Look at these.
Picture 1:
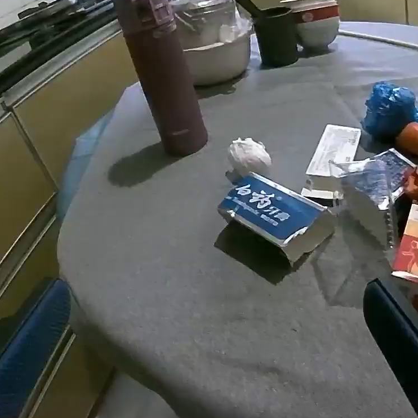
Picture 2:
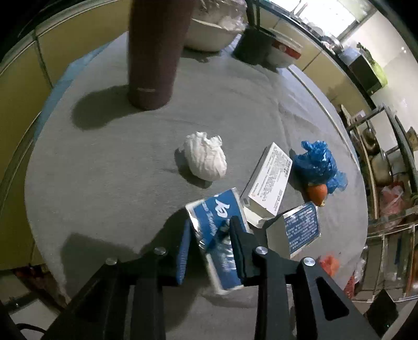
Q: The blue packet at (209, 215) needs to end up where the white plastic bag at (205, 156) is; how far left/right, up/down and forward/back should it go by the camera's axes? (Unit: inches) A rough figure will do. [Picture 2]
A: 0 in to the left, 2 in up, 1 in forward.
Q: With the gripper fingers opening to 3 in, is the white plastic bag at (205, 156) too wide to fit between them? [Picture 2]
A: No.
